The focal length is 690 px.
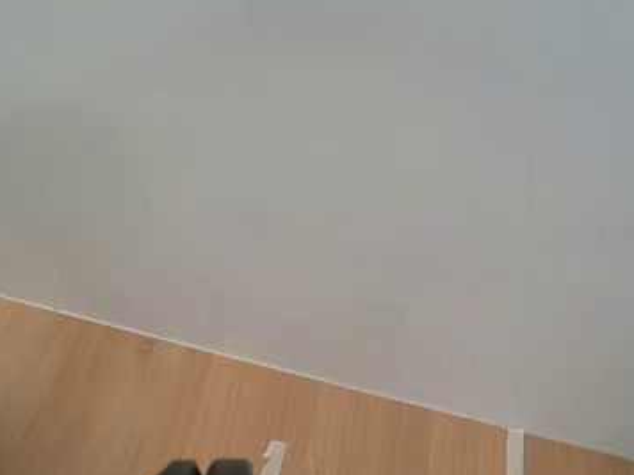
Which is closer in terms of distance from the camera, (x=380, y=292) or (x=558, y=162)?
(x=558, y=162)

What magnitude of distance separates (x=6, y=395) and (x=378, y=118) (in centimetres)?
30.9

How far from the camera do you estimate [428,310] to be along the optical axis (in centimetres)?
43.2

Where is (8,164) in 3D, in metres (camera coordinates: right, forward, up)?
(-0.187, 0.415, 0.044)

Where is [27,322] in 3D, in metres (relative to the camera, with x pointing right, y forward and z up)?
(-0.213, 0.494, -0.063)

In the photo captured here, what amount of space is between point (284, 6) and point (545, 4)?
11.1cm

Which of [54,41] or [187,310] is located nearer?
[54,41]

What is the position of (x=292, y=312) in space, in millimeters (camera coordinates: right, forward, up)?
(-16, 456, -50)

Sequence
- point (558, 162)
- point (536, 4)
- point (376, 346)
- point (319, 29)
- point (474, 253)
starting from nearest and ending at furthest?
point (536, 4) → point (319, 29) → point (558, 162) → point (474, 253) → point (376, 346)

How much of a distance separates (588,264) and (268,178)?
18.2 cm

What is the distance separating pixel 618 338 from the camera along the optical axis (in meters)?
0.416

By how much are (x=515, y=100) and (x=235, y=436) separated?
0.276m

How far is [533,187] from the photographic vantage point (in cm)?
35.7

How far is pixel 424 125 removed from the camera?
0.345 m

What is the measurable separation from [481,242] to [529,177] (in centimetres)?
5.0

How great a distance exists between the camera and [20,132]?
0.395m

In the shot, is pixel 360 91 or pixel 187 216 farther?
pixel 187 216

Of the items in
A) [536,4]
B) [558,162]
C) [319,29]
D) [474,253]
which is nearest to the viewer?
[536,4]

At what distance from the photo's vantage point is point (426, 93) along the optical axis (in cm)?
33.3

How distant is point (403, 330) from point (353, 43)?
197 millimetres

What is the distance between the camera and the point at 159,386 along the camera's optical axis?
1.553 ft

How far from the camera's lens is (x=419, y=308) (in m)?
0.432

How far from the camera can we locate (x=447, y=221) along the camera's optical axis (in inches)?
15.05
